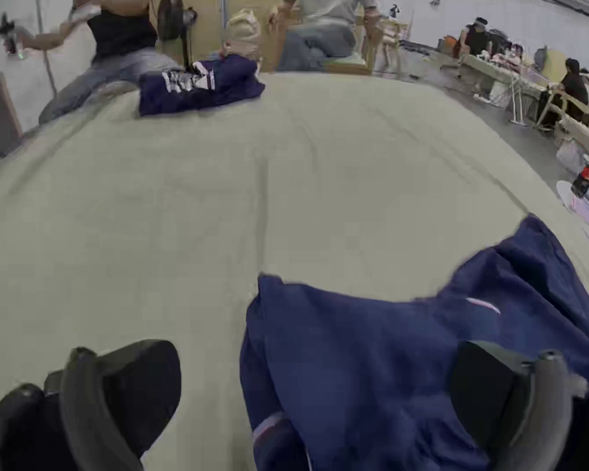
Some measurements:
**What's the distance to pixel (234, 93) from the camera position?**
55.8 cm.

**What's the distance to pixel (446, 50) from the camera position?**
514.2 cm.

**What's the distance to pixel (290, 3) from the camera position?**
100.3 cm.

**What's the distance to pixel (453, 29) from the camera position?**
459.6 cm.

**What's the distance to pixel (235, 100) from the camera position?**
56.9 cm.

